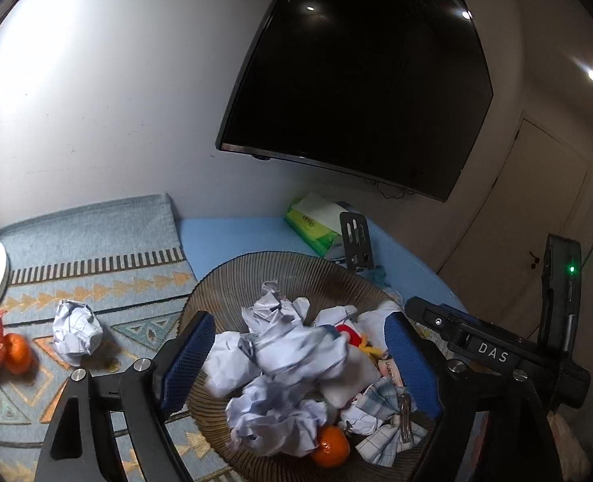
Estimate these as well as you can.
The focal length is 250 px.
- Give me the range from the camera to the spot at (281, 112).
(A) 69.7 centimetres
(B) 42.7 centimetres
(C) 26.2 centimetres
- C
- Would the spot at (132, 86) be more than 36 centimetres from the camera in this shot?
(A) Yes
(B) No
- B
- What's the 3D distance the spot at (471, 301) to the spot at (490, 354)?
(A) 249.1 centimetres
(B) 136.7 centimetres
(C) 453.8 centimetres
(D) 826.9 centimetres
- A
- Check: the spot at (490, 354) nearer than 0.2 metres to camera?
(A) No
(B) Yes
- B
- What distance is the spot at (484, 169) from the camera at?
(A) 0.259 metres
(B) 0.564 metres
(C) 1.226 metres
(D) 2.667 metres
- C
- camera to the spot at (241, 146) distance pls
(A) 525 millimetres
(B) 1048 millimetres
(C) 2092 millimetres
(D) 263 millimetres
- D
